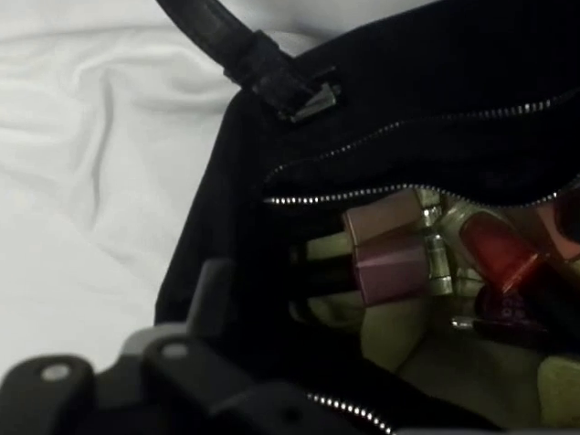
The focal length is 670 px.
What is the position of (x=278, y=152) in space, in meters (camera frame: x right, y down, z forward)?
(-0.004, -0.022, 0.227)

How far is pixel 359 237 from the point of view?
0.303 meters

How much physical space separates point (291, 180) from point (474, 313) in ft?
0.396

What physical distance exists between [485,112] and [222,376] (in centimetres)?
14.5

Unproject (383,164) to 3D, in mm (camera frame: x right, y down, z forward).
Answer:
(33, -19, 236)

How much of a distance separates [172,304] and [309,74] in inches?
3.29

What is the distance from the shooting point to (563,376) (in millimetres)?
275

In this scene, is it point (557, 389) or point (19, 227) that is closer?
point (557, 389)

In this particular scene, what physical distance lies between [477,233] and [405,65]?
0.107 m

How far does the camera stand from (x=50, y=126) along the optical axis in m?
0.362

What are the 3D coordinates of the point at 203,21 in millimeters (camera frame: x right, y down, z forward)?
(-26, -60, 201)

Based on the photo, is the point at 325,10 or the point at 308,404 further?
the point at 325,10

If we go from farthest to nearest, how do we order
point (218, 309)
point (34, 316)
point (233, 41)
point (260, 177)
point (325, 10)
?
1. point (34, 316)
2. point (325, 10)
3. point (260, 177)
4. point (233, 41)
5. point (218, 309)

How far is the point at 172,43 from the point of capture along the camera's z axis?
0.322 m

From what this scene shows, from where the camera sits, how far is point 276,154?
228mm

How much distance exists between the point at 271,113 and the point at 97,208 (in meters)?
0.197

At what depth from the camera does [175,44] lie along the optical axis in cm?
32.3

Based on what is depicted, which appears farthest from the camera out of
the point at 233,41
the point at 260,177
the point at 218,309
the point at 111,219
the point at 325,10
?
the point at 111,219

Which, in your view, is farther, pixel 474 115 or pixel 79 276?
pixel 79 276

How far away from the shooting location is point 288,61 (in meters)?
0.206

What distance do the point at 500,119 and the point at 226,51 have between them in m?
0.092

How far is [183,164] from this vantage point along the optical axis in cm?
35.3

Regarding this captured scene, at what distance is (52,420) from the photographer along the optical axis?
98mm
